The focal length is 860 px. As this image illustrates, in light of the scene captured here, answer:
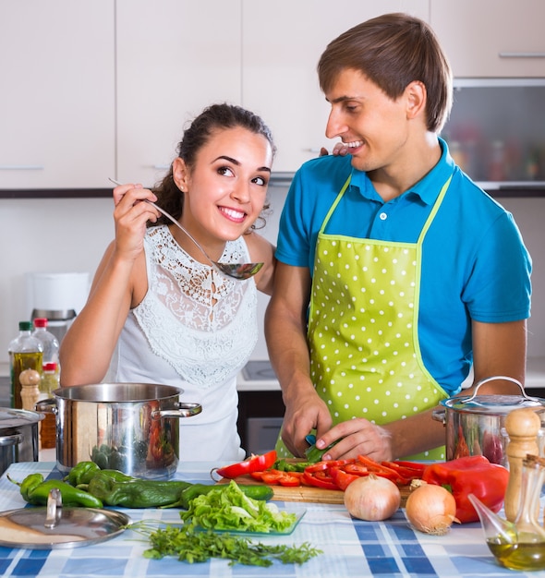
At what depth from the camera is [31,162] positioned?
10.2 feet

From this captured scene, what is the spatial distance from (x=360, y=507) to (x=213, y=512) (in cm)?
20

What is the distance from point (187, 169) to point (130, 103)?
1.41m

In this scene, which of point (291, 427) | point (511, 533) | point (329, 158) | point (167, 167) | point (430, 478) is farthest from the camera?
point (167, 167)

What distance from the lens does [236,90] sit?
10.2 ft

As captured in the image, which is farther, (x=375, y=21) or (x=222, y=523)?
(x=375, y=21)

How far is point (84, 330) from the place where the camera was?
5.35 feet

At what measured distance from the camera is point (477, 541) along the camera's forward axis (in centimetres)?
106

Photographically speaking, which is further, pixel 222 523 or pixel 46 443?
pixel 46 443

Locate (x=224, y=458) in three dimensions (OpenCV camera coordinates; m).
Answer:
(-0.10, 0.36, 1.84)

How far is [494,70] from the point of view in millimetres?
3152

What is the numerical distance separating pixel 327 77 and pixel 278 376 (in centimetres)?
62

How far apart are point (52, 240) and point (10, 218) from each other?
184mm

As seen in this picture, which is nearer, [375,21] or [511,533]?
[511,533]

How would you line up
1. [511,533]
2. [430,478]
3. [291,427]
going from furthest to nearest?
[291,427], [430,478], [511,533]

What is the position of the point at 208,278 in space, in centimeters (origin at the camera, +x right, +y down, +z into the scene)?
(-14, -2, 189)

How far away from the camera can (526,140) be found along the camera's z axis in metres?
3.21

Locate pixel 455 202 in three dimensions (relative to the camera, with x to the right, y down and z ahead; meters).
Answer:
(0.37, -0.17, 1.74)

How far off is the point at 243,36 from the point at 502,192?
1.12 m

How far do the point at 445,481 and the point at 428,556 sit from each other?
155 millimetres

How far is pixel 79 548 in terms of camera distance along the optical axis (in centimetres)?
101

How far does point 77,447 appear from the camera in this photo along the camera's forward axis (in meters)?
1.27

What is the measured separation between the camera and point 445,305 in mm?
1719
